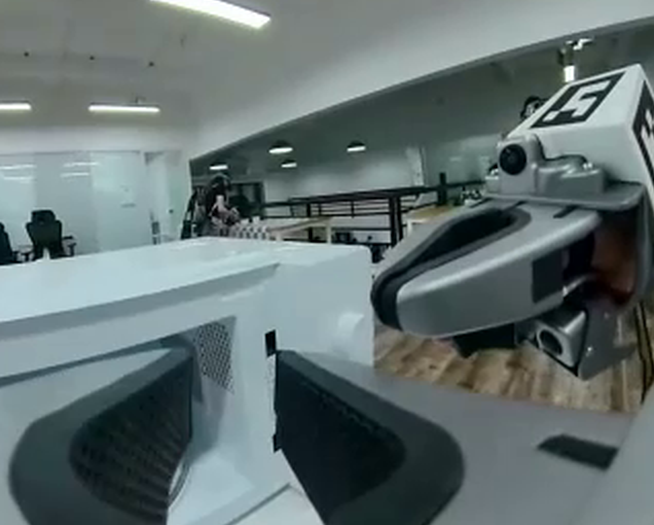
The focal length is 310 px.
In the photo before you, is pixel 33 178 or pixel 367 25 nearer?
pixel 367 25

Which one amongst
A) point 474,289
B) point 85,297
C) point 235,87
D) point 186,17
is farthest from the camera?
point 235,87

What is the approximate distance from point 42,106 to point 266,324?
622.3 centimetres

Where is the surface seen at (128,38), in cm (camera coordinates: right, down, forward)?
(-262.9, -313.5, 302.3)

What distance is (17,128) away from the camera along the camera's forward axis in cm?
319.2

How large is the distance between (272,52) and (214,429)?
15.828 feet

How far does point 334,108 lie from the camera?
12.189ft

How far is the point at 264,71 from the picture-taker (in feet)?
13.313

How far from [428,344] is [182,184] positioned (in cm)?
543.4

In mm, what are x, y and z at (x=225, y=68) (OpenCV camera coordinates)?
(-1610, -3322, 4482)

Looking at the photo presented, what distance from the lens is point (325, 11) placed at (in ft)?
10.538

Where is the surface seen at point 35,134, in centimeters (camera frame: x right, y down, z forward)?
(-484.7, -205.7, 346.5)

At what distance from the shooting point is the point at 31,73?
2.752 meters

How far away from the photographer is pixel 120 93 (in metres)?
4.346

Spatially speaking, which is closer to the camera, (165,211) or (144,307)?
(144,307)

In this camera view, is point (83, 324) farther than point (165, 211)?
No

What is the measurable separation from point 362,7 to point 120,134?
469.8 cm

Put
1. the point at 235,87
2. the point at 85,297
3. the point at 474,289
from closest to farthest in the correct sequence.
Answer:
the point at 474,289 < the point at 85,297 < the point at 235,87

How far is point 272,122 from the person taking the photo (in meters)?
4.304

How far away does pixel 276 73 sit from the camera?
3.967 m

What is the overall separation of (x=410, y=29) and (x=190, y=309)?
372.5 cm

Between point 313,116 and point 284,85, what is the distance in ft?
2.189

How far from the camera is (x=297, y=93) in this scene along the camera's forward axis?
12.779ft
